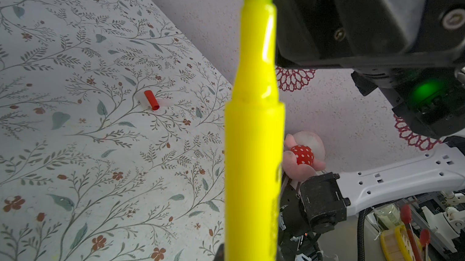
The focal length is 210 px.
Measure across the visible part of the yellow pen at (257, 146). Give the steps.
True span: about 1.5 cm
Endpoints: (224, 146), (282, 147)
Apparent span = sqrt((282 - 224)^2 + (147 - 146)^2) = 58 px
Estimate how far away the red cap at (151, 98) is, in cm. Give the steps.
True span: about 4.4 cm
Endpoints: (147, 90), (157, 110)
Apparent span = sqrt((157 - 147)^2 + (110 - 90)^2) = 22 px
Depth = focal length * true span / apparent span = 210 * 4.4 / 22 = 42.0 cm
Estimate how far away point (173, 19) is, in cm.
72.8
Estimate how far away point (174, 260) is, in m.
0.293
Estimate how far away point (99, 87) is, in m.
0.376
